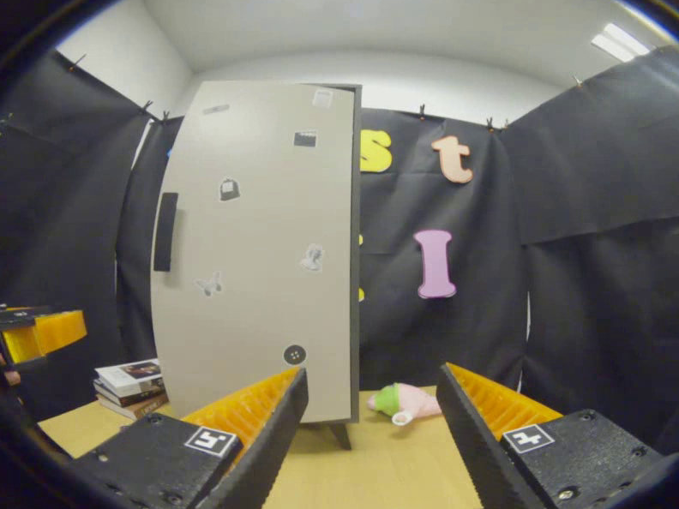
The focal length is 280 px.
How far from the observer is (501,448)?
2.24 inches

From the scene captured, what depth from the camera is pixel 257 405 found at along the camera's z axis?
3.99 inches

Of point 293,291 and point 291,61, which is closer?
point 293,291

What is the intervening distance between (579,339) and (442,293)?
591 millimetres

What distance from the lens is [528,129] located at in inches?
34.59

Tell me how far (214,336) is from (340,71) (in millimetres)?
1584

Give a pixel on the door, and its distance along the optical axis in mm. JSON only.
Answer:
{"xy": [255, 249], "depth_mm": 453}

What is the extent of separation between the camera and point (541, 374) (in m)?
0.81

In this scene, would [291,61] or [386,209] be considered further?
[291,61]

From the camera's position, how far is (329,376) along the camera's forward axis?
0.43 m

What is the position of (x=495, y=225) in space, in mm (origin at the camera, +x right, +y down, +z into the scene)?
(649, -142, 1010)

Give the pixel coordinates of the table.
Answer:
[381,479]

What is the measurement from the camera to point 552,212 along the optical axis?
0.81m

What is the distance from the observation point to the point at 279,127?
0.48 metres

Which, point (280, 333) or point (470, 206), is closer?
point (280, 333)

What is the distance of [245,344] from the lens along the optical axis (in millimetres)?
427

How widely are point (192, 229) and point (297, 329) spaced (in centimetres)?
26.5

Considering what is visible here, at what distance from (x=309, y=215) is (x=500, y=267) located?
88.0 cm

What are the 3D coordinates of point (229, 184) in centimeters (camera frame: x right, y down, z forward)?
(-19.8, -14.1, 45.0)
